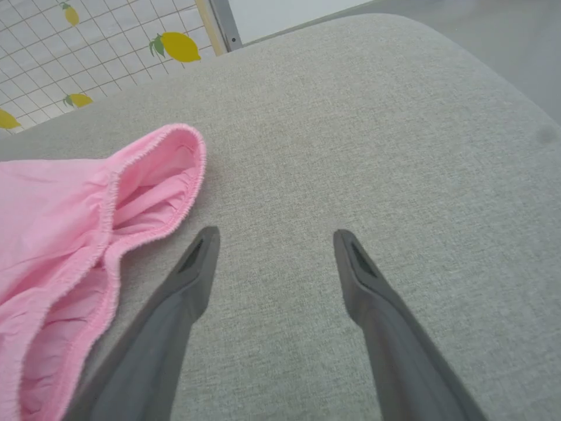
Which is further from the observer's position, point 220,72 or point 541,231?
point 220,72

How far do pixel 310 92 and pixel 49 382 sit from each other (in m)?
0.268

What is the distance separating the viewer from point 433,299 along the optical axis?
0.477 feet

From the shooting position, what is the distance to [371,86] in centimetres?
24.6

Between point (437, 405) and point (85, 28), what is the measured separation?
0.860 meters

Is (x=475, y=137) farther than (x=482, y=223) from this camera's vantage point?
Yes

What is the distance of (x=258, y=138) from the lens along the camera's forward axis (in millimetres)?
226

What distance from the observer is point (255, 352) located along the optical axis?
0.143 m

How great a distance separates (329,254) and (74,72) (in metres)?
0.838

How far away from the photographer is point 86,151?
26.0 centimetres

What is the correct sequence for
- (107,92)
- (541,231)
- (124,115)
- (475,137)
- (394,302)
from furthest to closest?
(107,92) > (124,115) > (475,137) > (541,231) > (394,302)

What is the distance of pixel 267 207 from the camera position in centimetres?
18.7

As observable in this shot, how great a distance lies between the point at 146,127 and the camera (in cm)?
26.1

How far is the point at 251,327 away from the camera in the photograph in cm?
14.9

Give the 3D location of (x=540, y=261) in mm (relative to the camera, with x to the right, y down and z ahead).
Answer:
(130, 25, 147)

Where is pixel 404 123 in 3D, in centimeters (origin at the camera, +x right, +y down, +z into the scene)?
(9.1, -6.4, 21.6)

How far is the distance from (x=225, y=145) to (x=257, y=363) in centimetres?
15.6

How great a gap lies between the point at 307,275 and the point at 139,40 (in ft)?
2.465

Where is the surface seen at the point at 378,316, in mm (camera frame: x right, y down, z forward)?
(25, 27, 75)

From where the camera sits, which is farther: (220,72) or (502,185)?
(220,72)

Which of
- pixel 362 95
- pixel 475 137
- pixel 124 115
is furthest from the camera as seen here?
pixel 124 115

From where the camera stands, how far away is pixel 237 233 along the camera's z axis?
0.179 metres

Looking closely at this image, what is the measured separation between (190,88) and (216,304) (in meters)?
0.232
